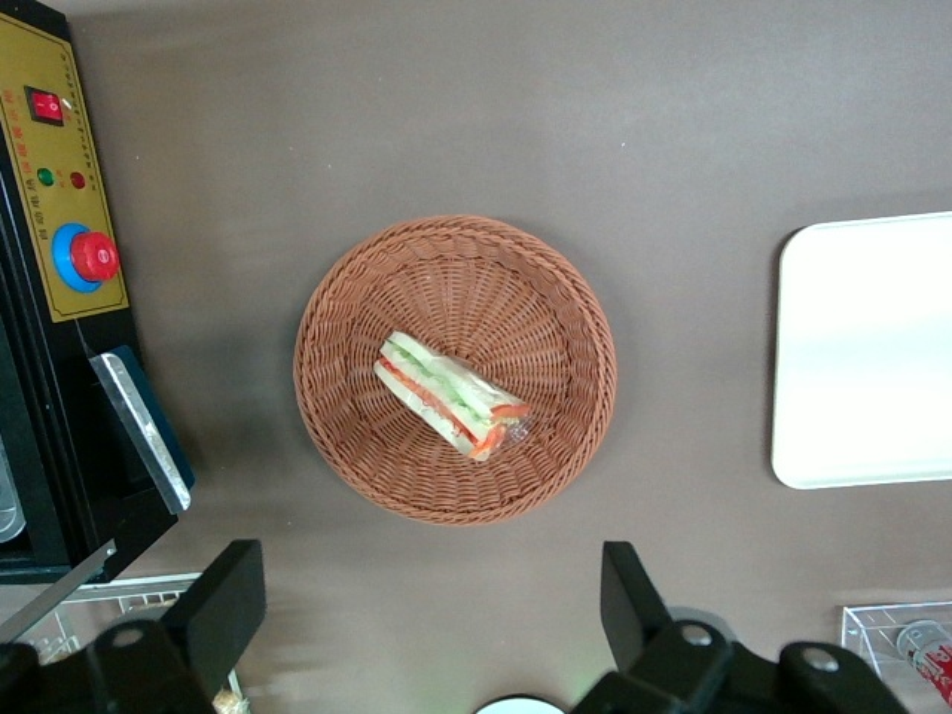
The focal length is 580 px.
[request] What's the length of the vector from the red button @ (95, 258) to the cream-beige tray @ (872, 350)? Reply in plain English.
[reply] Around 72.3 cm, point to point.
[request] Could you tell me whether the round reddish-brown wicker basket @ (347, 305) would fit into a gap 20 cm wide? (yes/no)
[reply] No
[request] Let's figure out how wide the sandwich @ (446, 393) is. Reply in plain English.
[reply] I'd put it at 6.1 cm.
[request] the depth at the red button @ (95, 258)? Reply in plain English.
[reply] That's 50.8 cm.
